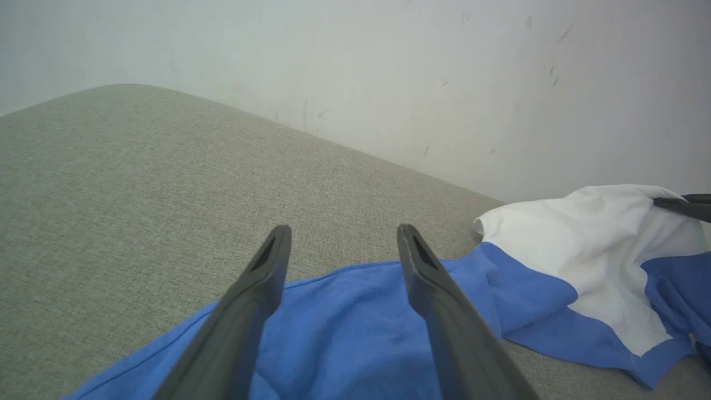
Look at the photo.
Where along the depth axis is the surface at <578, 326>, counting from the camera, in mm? 239
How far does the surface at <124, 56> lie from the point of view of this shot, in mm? 535
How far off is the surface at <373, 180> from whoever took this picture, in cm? 36.2
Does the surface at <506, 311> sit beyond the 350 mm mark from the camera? No
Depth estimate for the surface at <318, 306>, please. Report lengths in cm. 18.7
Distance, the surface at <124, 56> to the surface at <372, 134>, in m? 0.540
